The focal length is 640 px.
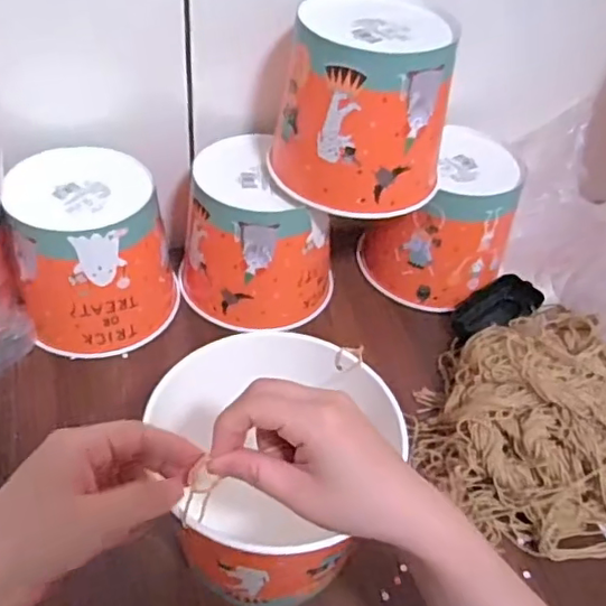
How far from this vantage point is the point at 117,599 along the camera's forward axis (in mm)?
429

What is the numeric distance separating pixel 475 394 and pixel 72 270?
14.28 inches

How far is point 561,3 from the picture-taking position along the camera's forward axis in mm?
696

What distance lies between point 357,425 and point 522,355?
0.978ft

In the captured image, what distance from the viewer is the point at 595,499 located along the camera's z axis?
527 millimetres

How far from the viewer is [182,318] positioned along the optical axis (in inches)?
25.58

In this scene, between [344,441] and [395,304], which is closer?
[344,441]

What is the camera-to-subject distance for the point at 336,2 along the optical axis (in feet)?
1.874

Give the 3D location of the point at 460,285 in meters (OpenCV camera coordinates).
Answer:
(0.166, -0.018, 0.683)

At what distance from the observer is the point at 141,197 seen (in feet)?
1.879

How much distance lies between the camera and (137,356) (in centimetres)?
60.9

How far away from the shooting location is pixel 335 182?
55.5 centimetres

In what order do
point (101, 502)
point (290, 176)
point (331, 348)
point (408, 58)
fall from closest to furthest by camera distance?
point (101, 502)
point (331, 348)
point (408, 58)
point (290, 176)

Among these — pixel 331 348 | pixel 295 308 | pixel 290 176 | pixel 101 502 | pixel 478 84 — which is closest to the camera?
pixel 101 502

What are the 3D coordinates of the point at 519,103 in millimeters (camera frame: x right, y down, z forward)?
(248, -228, 760)

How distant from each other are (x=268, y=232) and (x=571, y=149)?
0.378 metres

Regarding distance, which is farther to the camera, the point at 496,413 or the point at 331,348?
the point at 496,413

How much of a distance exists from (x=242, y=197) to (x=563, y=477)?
0.364 meters

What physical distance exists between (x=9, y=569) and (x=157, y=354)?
348 millimetres

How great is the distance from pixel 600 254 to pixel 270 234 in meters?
0.301

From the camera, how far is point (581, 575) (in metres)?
0.495

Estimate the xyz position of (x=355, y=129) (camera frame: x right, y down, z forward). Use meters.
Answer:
(0.042, -0.139, 0.524)

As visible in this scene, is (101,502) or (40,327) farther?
(40,327)
